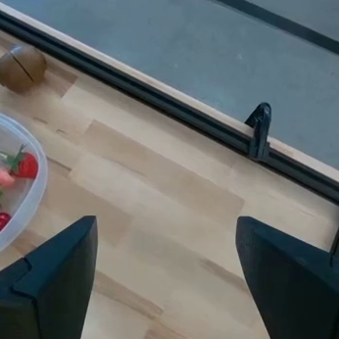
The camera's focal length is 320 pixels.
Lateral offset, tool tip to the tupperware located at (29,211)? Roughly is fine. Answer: 0.14 m to the left
